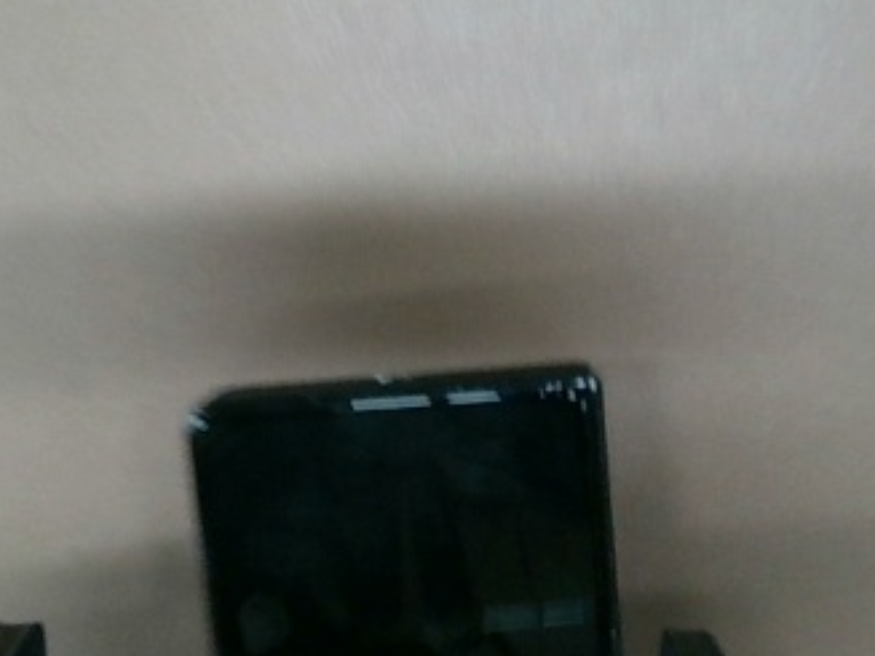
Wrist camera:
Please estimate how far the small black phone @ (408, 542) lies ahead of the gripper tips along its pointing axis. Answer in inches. 0.4 in
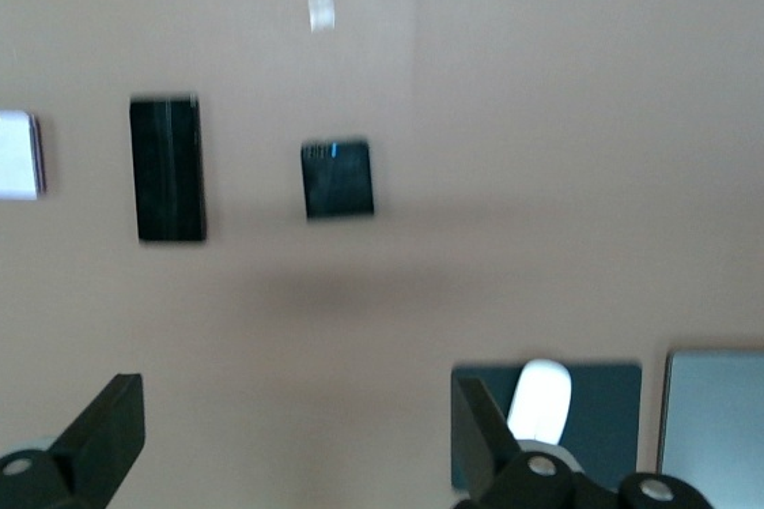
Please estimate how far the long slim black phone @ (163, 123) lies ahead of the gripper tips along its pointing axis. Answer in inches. 15.2 in
